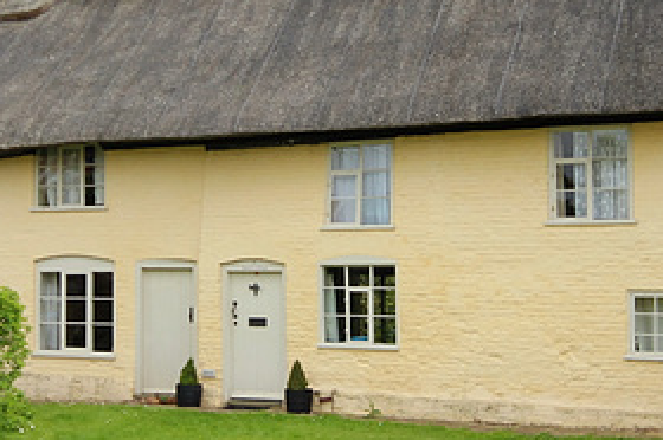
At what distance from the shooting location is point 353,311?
673 inches

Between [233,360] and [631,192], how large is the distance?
6724 mm

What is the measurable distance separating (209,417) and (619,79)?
7069mm

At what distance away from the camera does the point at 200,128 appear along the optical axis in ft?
57.5

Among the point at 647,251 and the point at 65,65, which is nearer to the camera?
the point at 647,251

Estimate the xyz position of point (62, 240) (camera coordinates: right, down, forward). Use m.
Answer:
(-4.44, 0.32, 19.80)

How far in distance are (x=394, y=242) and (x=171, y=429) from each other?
13.1 feet

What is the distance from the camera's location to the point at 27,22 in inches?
874

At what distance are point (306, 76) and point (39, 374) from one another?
6.96m

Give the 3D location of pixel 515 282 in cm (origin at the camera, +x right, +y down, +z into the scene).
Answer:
(244, 83, 1564)

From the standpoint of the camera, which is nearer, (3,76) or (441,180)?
(441,180)

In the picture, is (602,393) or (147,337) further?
(147,337)

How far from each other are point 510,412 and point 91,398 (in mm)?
7257

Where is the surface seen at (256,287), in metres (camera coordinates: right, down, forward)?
(-1.12, 1.01, 17.95)

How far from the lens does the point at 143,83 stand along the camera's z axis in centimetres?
1878

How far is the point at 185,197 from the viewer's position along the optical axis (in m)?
18.7

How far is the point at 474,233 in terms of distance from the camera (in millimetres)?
15996

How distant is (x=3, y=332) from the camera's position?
14869 millimetres

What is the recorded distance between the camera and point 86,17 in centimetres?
2126

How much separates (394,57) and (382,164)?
1.55m

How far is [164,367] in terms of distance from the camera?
19.1 metres
